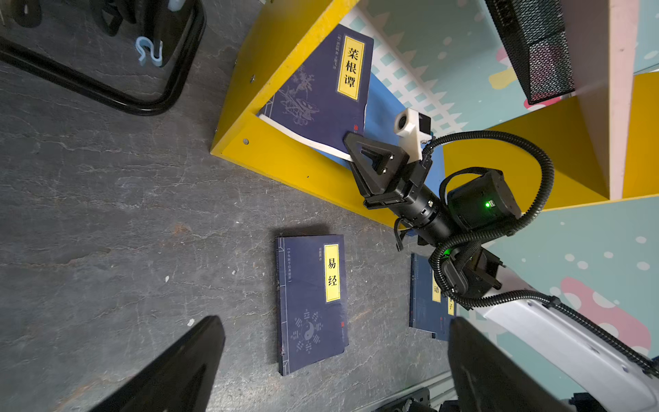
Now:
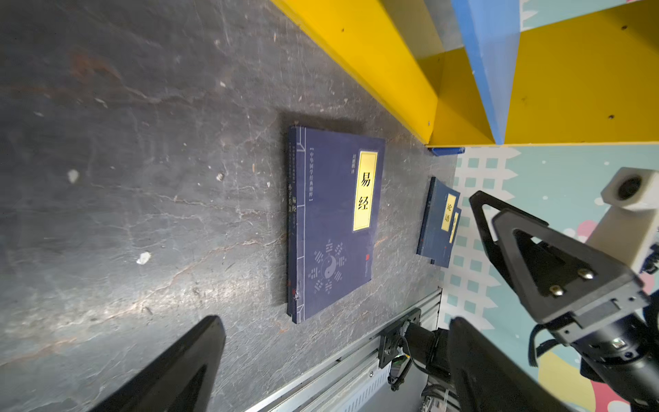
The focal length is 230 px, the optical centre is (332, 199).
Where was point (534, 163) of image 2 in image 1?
hidden
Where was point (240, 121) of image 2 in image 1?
[246, 239]
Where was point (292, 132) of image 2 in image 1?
[276, 241]
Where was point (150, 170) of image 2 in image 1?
[199, 272]
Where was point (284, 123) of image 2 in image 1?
[273, 235]
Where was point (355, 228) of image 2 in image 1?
[328, 300]
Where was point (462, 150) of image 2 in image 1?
hidden
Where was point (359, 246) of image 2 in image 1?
[333, 314]
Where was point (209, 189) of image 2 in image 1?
[227, 280]
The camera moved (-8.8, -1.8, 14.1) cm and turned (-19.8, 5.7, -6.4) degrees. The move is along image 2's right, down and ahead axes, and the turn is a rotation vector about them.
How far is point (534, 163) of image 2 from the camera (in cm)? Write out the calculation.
Match in image 1: hidden, so can't triangulate
Depth by eye ≈ 64.2 cm
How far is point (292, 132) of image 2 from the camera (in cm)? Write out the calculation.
Match in image 1: (276, 241)
Lens distortion: small
With the camera's turn undone = (276, 241) rotated by (19.8, -5.7, 6.4) degrees = (251, 153)
Parallax in x = 251 − 292 = -41 px
Pixels from centre = 251 − 332 = -81 px
Depth = (focal length × move right − pixels from centre × move ahead) ÷ parallax = (230 × (-8.8) − (-81) × 14.1) ÷ (-41) = (-2024 − (-1142.1)) ÷ (-41) = -881.9 ÷ (-41) = 21.5 cm
